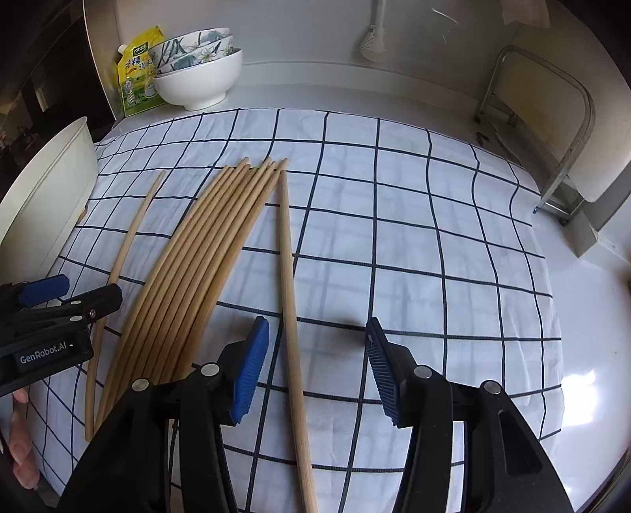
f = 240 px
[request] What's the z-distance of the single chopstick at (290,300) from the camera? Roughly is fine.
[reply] 13 centimeters
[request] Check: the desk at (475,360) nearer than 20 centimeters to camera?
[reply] yes
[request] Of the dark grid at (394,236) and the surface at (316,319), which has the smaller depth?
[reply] the surface at (316,319)
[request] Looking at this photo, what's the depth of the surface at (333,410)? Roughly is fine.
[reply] 10 centimeters
